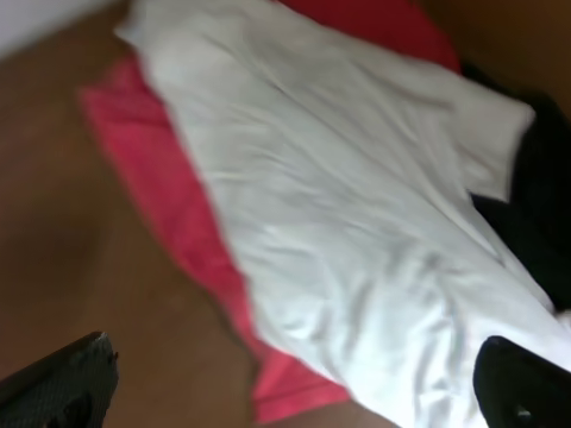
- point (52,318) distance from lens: 0.289 meters
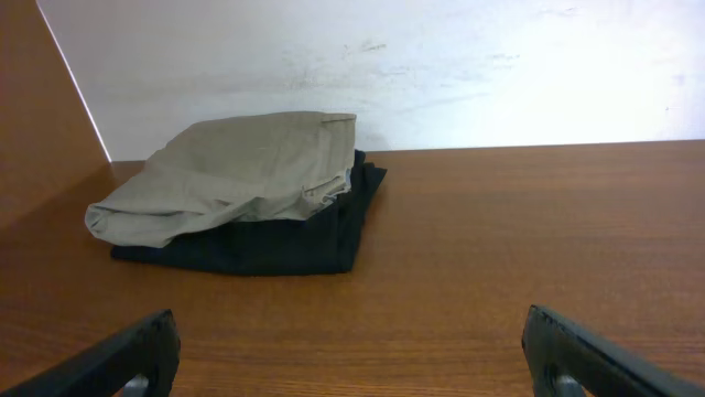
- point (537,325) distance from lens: 0.089 meters
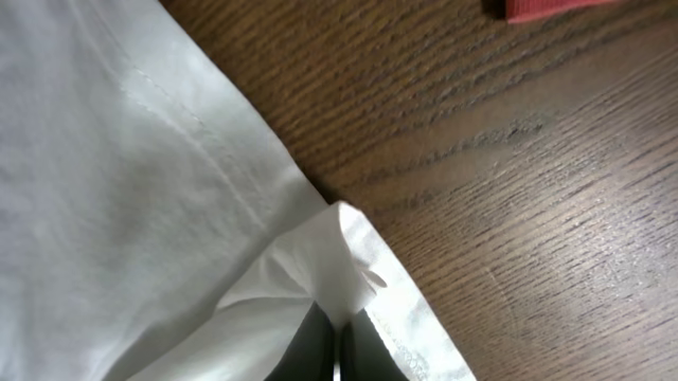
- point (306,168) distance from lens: 0.098 meters
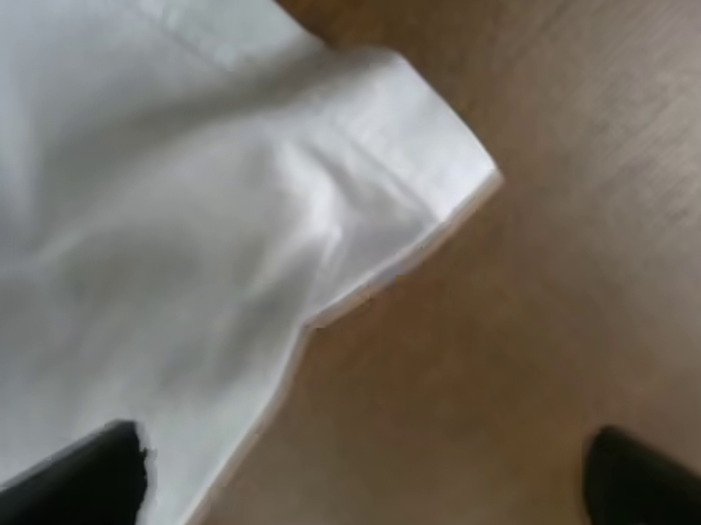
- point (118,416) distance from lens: 0.166 meters
